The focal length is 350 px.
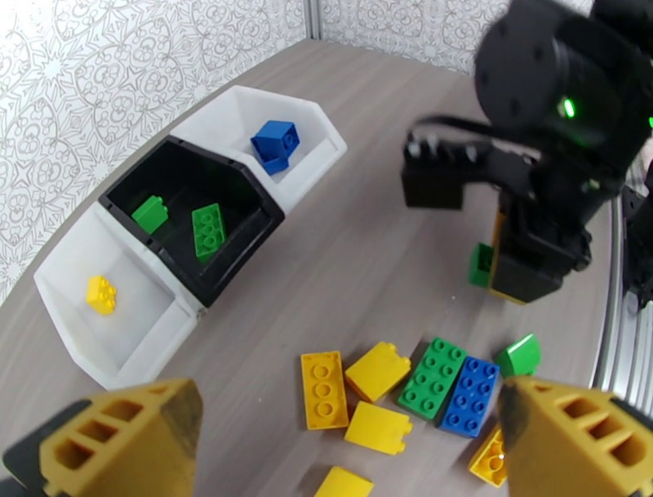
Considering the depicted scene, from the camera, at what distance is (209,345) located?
0.288m

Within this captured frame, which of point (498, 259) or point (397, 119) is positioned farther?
point (397, 119)

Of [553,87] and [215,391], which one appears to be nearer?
[553,87]

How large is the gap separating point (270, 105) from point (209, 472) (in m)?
0.405

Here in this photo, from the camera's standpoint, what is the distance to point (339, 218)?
36.9 cm

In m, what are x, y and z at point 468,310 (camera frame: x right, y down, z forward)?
(0.118, 0.067, 0.296)

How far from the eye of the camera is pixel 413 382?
0.243 metres

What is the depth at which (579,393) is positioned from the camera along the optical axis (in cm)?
6.7

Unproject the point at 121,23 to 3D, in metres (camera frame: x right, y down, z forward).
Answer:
(-0.355, -0.346, 0.370)

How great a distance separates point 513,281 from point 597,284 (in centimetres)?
18.2

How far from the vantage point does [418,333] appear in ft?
0.942

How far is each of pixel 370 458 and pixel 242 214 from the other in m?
0.282

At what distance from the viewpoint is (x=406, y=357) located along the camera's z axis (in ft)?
0.813

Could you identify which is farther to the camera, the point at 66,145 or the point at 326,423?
the point at 66,145

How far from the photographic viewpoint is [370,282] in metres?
0.320

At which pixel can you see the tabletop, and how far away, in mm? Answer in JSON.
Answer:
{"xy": [366, 123], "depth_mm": 475}

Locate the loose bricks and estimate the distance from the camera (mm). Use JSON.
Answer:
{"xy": [433, 376], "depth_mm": 244}

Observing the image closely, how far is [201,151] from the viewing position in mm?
332

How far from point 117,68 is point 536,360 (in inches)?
26.55
